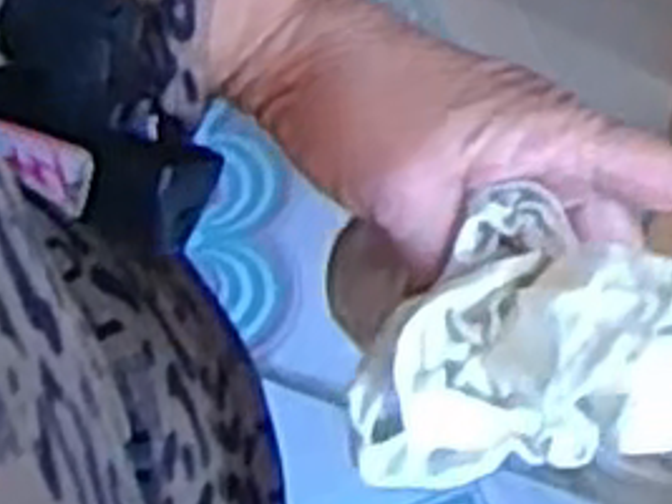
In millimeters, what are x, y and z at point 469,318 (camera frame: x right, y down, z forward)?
(32, 16, 401)

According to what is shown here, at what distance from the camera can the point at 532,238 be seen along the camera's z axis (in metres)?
0.410

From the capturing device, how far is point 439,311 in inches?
15.69

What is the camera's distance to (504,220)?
0.409 m

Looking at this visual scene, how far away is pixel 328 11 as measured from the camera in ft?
1.379

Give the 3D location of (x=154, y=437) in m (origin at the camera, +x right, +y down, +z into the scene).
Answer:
(-0.046, 0.048, 0.449)

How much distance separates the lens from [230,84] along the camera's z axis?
1.393 feet

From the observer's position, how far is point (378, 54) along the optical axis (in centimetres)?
41.4

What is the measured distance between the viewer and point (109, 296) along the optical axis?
465 mm

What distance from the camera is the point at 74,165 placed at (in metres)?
0.464

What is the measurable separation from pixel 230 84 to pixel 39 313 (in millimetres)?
91

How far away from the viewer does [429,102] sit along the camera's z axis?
0.407m

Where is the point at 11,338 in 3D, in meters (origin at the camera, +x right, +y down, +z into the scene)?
(-0.064, 0.017, 0.346)
